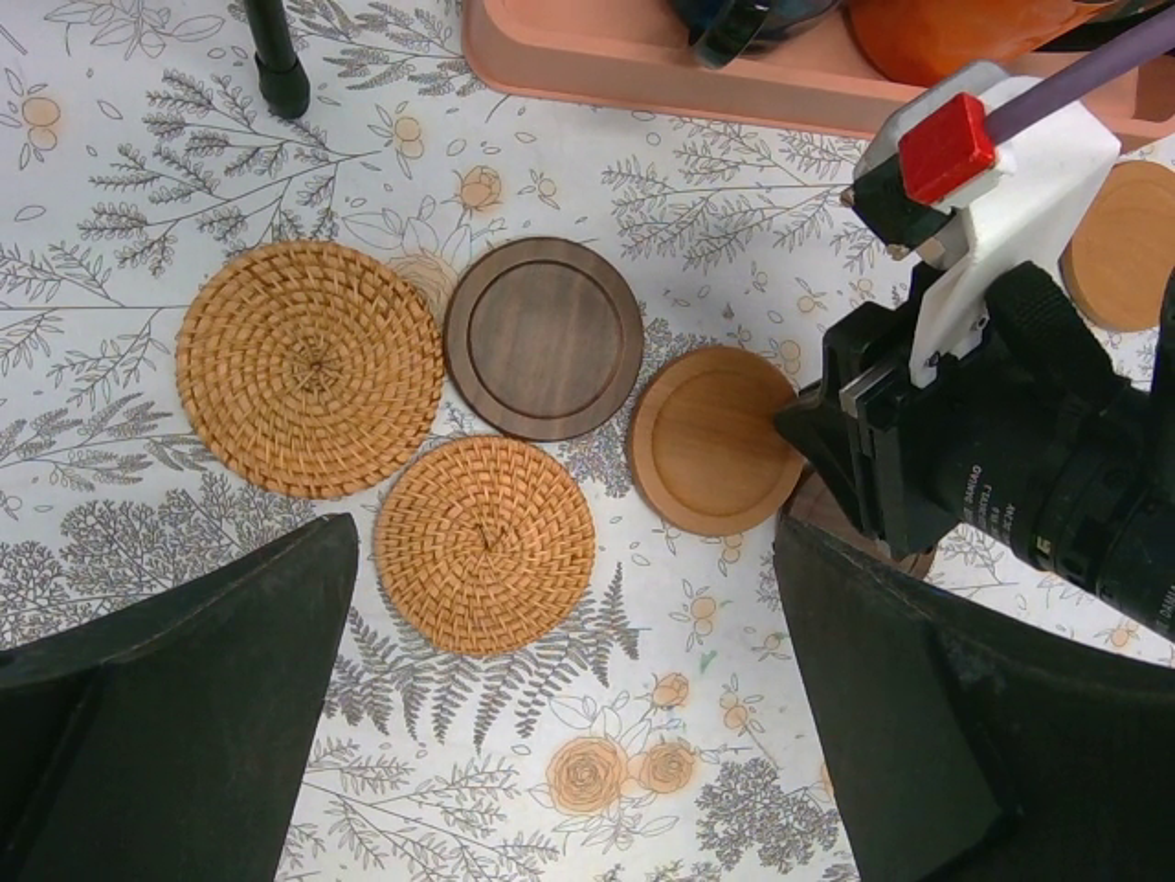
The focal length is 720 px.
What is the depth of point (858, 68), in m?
0.33
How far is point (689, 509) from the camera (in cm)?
34.1
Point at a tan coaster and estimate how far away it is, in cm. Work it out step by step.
Pixel: (716, 469)
Edges: (701, 350), (727, 534)
Size in pixels = sqrt((727 - 701)**2 + (534 - 350)**2) = 186 px
True size ~ 8.8 cm
Depth = focal length * true size / size in pixels = 720 * 8.8 / 186 = 34.1 cm
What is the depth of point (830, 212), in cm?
35.0
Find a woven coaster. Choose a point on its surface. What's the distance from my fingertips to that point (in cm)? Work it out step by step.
Where the fingertips would meet: pixel (566, 534), depth ~ 14.9 cm
Woven coaster: pixel (307, 353), depth ~ 29.9 cm
Forward = object depth - fingertip depth = 29.9 - 14.9 = 15.0 cm
Right of the fingertips ~ -10.9 cm
Down from the fingertips ~ -5.7 cm
Total distance = sqrt(forward**2 + right**2 + down**2) = sqrt(15.0**2 + (-10.9)**2 + (-5.7)**2) = 19.4 cm
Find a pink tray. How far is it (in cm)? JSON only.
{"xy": [617, 54], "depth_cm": 28.4}
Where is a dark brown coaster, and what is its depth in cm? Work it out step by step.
Pixel: (544, 335)
Edges: (544, 239), (544, 440)
Size in pixels = 440 - 239 = 201 px
True size ~ 8.8 cm
Depth = focal length * true size / size in pixels = 720 * 8.8 / 201 = 31.5 cm
